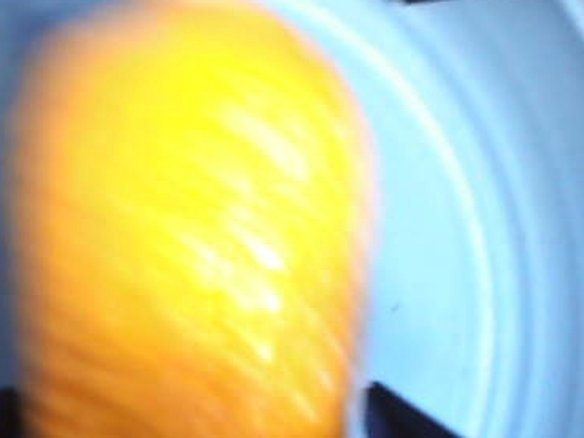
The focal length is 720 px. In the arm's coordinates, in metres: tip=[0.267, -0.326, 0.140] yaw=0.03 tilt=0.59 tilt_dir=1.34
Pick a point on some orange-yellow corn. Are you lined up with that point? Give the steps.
Orange-yellow corn: at (192, 313)
Spot straight below the gripper: (200, 405)
Gap right in the image ≈ -0.004 m
Gap up in the image ≈ 0.014 m
Image right, in the arm's axes = (cos(yaw), sin(yaw)) = (cos(0.03), sin(0.03)) = (1.000, 0.030)
Image up, in the arm's axes = (-sin(yaw), cos(yaw)) = (-0.030, 1.000)
Move = gap right × image right + gap up × image up = -0.004 × (1.000, 0.030) + 0.014 × (-0.030, 1.000) = (-0.004, 0.014) m
Target = tip + move = (0.267, -0.326) + (-0.004, 0.014) = (0.263, -0.312) m
Length of the move = √((-0.004)² + 0.014²) = 0.015 m
Lined up (within 0.02 m)? 0.015 < 0.02, so yes
